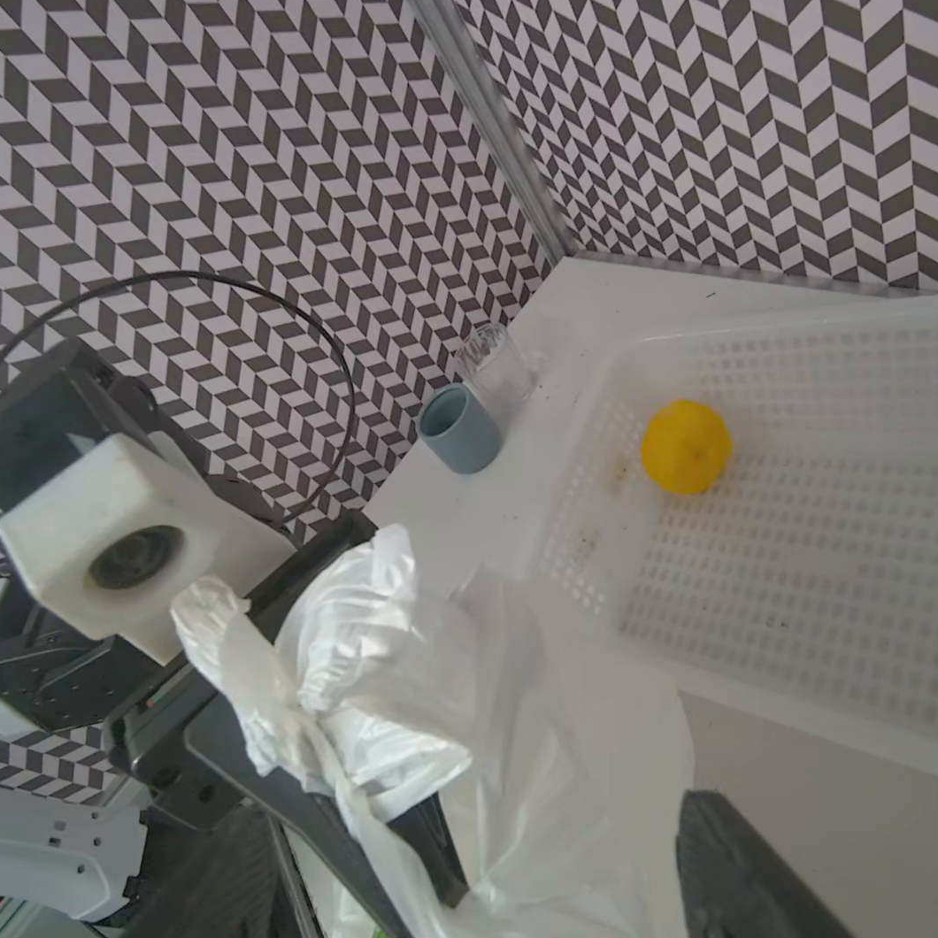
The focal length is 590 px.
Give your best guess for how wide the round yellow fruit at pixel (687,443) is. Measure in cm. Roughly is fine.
7
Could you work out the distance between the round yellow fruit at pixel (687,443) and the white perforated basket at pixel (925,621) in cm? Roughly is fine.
19
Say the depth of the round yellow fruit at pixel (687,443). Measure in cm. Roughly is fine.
48
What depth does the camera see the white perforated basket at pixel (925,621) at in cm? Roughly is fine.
38
